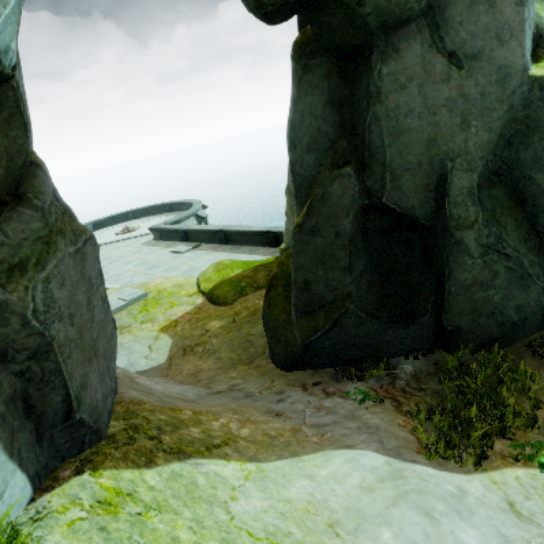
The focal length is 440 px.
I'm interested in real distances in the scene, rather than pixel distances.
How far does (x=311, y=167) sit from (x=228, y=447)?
201 inches

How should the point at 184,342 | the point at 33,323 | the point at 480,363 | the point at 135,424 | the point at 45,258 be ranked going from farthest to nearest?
the point at 184,342 → the point at 480,363 → the point at 135,424 → the point at 45,258 → the point at 33,323

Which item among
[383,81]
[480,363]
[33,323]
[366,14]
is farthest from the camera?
[480,363]

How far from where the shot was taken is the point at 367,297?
8592 millimetres

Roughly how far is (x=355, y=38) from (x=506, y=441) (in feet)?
21.9

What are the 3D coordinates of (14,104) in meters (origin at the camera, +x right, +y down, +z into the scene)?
(-2.29, -1.50, 3.63)

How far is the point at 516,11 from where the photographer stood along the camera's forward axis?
686cm

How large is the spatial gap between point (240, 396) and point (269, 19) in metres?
6.85

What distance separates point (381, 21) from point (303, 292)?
507 cm

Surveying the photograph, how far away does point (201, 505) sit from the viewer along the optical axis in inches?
174

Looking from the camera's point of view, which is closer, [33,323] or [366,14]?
[33,323]

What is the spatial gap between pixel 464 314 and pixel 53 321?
6.98 metres

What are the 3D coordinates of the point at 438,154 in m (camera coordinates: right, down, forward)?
(2.87, -2.06, 7.40)

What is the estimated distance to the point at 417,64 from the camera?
6.89m

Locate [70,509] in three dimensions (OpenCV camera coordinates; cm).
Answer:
(-163, 186, 377)

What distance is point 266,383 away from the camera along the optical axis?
9.11 m

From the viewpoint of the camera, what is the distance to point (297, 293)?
29.2 ft

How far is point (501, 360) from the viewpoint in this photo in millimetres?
8315

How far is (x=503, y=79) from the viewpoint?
23.4ft

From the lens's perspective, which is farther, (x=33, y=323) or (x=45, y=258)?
(x=45, y=258)

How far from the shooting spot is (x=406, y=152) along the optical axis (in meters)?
7.38

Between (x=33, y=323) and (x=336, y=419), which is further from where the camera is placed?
(x=336, y=419)

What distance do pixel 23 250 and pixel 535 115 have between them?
799 cm
